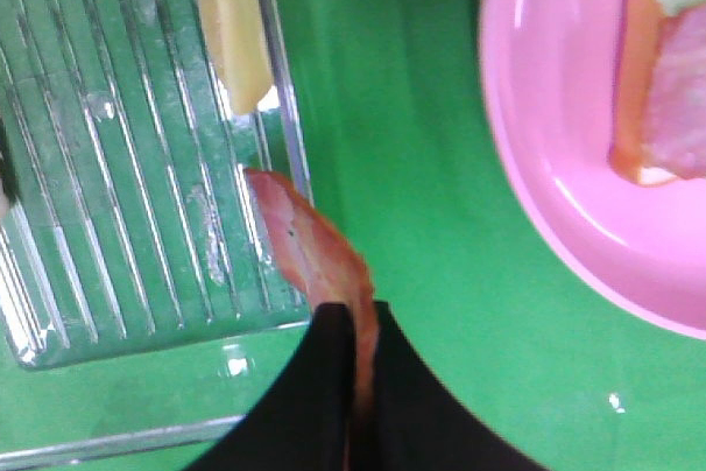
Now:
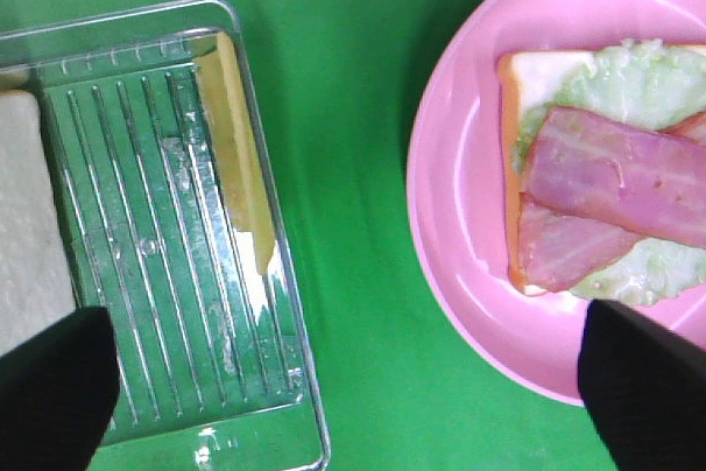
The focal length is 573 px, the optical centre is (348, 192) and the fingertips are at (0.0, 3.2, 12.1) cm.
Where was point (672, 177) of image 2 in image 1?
out of view
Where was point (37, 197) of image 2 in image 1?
out of view
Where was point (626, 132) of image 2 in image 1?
out of view
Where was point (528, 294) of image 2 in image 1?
[643, 183]
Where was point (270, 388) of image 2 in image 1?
[271, 303]
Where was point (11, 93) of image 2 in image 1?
out of view
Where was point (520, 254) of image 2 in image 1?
[644, 122]
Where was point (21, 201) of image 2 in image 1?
out of view
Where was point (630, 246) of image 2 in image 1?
out of view
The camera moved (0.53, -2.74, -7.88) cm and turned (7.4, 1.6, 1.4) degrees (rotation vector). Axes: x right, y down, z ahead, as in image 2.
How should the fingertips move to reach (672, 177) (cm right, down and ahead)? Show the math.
Same point in image 1: out of view, so can't triangulate
Depth by eye ≈ 25.3 cm
Right of the camera ≈ 14.1 cm
Down from the camera ≈ -0.6 cm
From the fingertips = (right, down, depth) - fingertips = (14.1, -0.6, 25.3) - (0.0, 3.2, 12.1) = (14.1, -3.8, 13.2) cm
Between the fingers? no
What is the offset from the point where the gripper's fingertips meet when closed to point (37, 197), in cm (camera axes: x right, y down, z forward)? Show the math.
Same point in image 1: out of view, so can't triangulate
Depth by eye ≈ 24.5 cm
Right of the camera ≈ -13.1 cm
Down from the camera ≈ 0.2 cm
From the fingertips = (right, down, depth) - fingertips = (-13.1, 0.2, 24.5) - (0.0, 3.2, 12.1) = (-13.1, -3.0, 12.4) cm
Between the fingers? no
